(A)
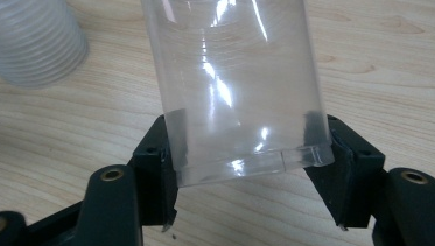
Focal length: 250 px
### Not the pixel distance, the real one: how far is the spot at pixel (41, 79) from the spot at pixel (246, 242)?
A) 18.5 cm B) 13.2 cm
A)

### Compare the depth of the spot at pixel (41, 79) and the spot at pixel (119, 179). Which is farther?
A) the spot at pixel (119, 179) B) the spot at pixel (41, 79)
B)

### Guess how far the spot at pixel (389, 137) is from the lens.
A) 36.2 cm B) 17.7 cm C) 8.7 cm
B)

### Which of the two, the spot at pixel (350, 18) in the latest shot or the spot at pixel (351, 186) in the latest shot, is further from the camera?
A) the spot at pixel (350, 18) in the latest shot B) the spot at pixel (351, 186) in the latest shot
A)

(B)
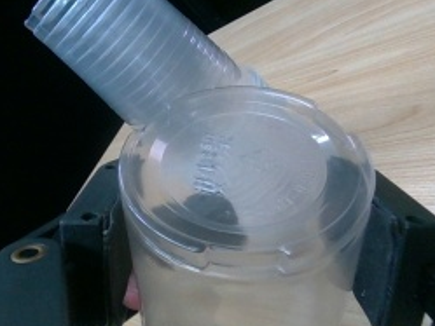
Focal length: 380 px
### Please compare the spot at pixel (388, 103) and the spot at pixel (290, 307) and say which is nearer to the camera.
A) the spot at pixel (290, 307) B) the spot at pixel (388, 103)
A)

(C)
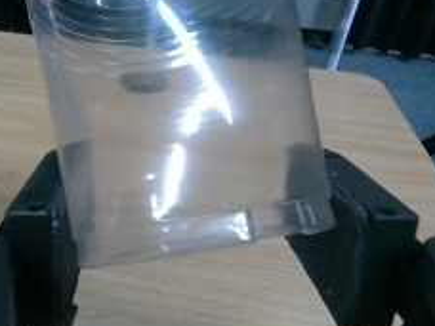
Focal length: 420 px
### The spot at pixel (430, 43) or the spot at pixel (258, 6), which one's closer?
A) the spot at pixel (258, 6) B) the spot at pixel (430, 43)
A)

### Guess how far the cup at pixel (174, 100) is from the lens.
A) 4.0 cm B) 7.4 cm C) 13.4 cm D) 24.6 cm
B)

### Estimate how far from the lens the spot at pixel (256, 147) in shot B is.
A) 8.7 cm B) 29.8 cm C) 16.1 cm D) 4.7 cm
A)

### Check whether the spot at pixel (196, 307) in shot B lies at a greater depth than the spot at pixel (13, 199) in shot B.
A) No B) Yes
A)

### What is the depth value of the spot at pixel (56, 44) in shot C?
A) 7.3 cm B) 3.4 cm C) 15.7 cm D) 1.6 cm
A)

